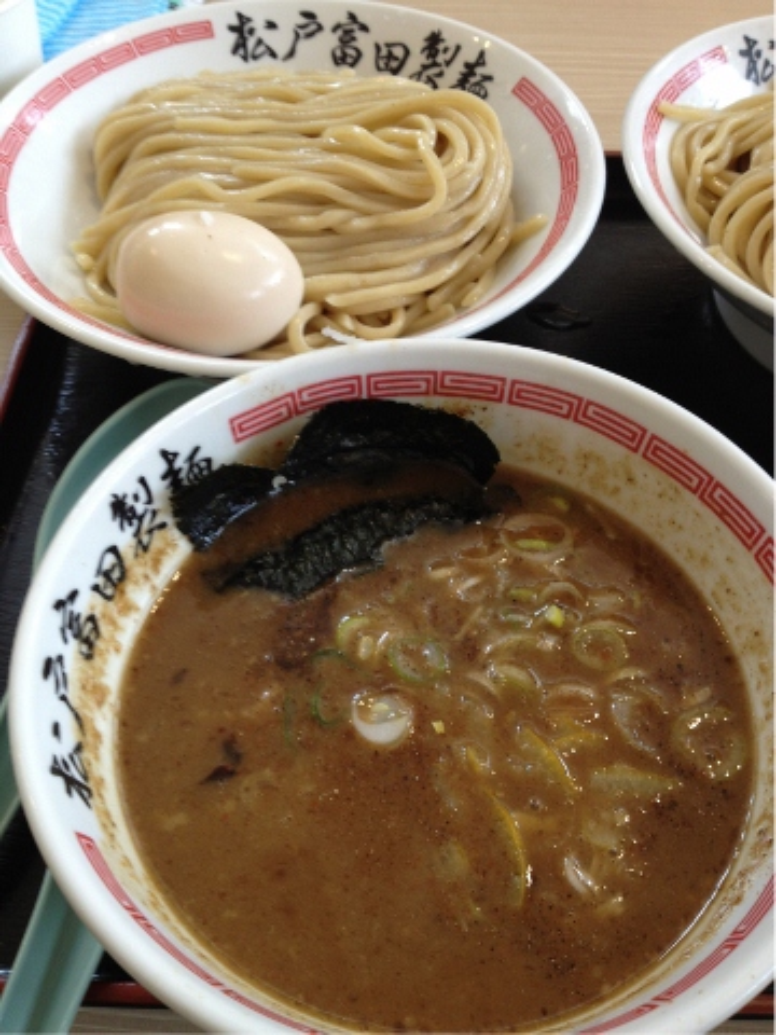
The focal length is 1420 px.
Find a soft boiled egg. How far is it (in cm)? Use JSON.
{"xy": [208, 281], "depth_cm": 41.0}
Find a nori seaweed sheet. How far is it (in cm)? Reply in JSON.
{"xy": [341, 544], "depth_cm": 35.0}
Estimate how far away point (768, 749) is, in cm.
31.8
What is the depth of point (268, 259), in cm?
42.4
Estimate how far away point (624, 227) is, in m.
0.484
